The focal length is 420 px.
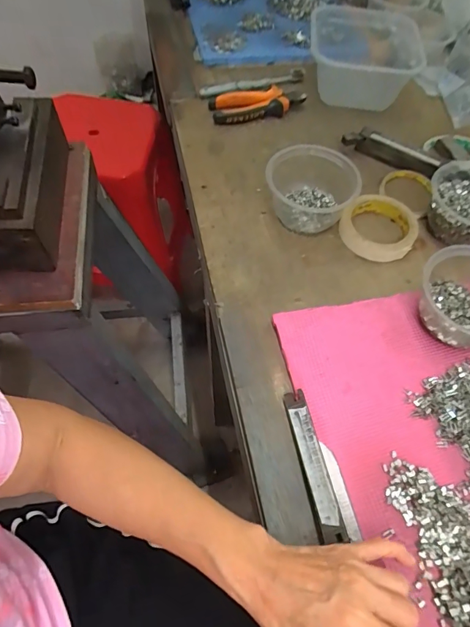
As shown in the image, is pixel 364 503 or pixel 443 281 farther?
pixel 443 281

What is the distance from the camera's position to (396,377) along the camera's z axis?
0.431 m

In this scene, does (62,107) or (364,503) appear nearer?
(364,503)

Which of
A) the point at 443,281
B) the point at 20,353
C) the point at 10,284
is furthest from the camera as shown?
the point at 20,353

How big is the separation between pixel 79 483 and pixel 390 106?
2.297ft

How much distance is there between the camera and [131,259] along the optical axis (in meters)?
0.892

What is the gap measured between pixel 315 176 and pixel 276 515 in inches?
16.02

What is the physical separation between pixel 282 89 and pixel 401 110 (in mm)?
202

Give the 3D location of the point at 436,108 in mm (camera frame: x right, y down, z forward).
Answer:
(335, -338, 709)

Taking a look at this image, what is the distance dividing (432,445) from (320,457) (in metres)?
0.115

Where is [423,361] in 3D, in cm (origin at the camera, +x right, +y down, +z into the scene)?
(20.4, 5.2, 44.2)

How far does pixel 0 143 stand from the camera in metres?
0.509

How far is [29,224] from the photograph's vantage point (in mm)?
492

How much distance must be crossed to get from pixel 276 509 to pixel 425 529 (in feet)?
0.431

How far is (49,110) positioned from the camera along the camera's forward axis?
1.875 ft

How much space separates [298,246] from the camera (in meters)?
0.537

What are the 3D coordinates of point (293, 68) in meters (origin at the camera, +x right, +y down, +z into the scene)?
(0.095, -0.389, 0.704)

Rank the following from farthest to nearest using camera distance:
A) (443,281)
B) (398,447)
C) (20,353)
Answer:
1. (20,353)
2. (443,281)
3. (398,447)

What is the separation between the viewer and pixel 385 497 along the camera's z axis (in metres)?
0.368

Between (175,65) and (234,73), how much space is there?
99 millimetres

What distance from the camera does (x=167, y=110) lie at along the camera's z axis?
70.2 cm

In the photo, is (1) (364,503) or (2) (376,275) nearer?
(1) (364,503)

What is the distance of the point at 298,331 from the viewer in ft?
1.506
